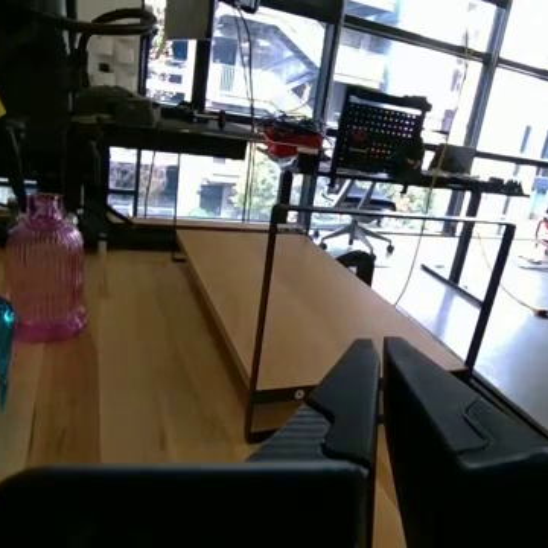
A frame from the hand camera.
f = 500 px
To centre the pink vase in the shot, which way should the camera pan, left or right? Left
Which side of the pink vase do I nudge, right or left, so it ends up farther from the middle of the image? Right
